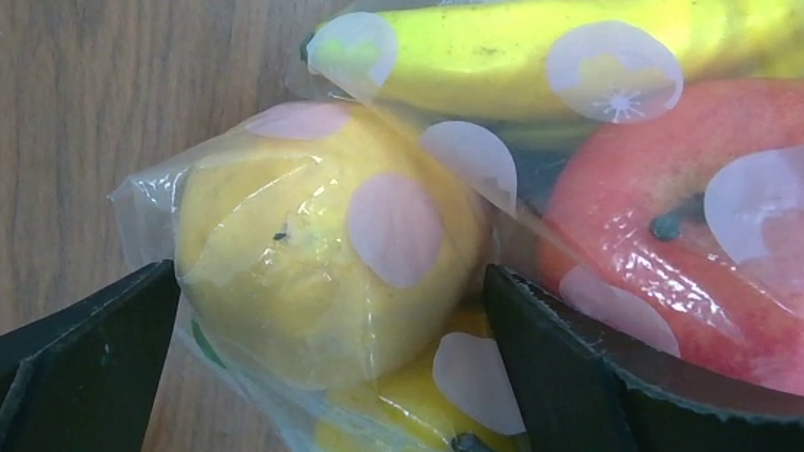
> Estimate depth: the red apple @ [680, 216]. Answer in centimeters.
10.7cm.
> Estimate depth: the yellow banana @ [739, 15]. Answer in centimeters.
11.7cm.
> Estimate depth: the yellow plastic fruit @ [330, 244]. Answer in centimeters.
11.8cm.
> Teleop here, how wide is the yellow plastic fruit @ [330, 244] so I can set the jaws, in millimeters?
Somewhere near 68mm.
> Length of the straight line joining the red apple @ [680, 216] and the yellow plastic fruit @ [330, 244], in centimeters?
Just about 6.8cm.
